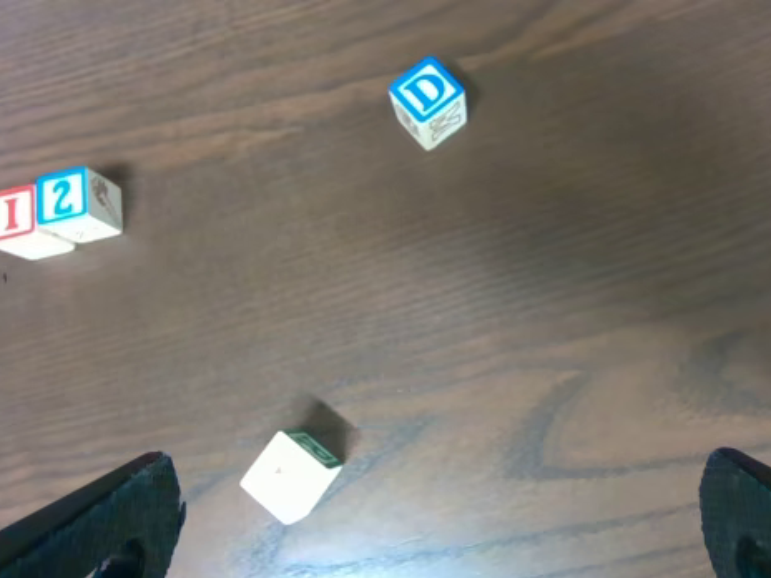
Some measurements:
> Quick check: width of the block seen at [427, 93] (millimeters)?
roughly 35 mm
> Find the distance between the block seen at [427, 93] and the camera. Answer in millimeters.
Roughly 279 mm.
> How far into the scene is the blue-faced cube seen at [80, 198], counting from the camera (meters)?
The blue-faced cube seen at [80, 198] sits about 0.286 m away.
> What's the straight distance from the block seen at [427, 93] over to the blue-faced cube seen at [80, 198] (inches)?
About 7.6 in.
